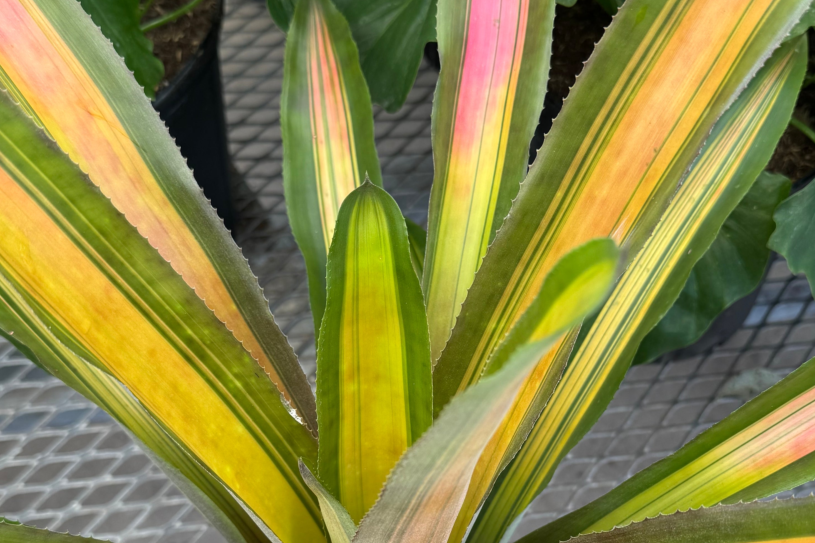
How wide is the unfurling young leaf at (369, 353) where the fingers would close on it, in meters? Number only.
0.036
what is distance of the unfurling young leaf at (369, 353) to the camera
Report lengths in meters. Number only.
0.473
